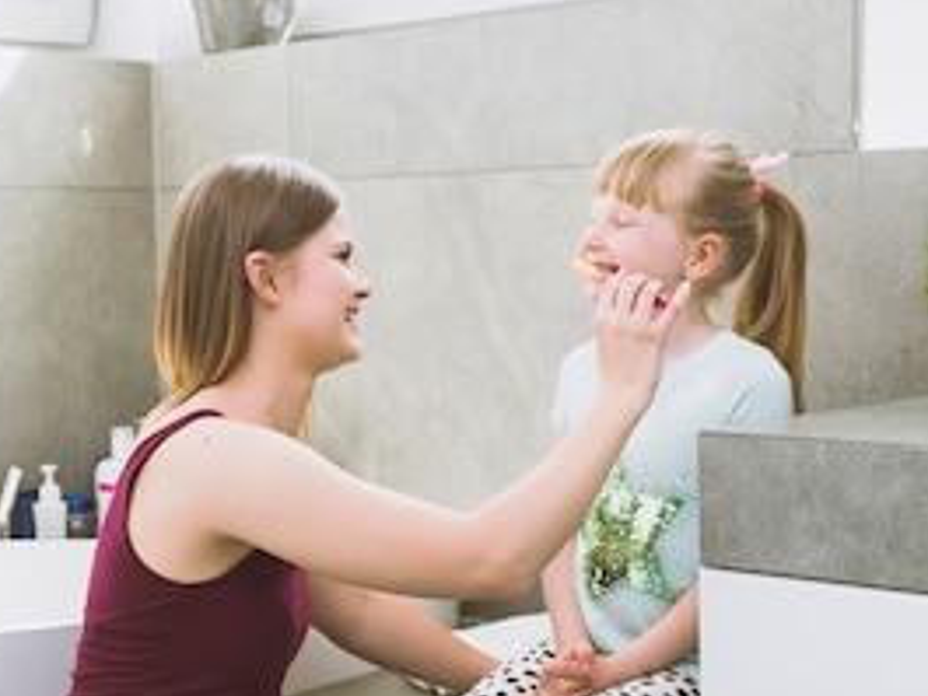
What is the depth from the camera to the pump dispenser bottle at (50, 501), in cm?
337.1
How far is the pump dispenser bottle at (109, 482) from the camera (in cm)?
346.1
